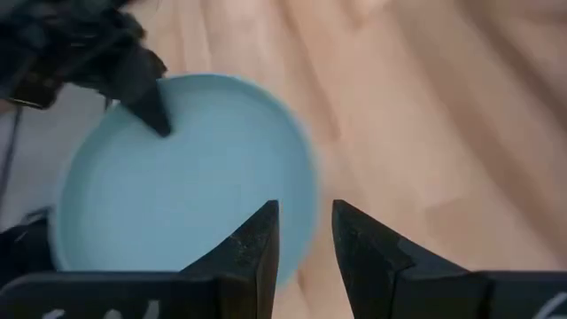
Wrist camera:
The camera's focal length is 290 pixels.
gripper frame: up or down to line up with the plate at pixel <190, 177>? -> down
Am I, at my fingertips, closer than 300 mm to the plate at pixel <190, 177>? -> yep
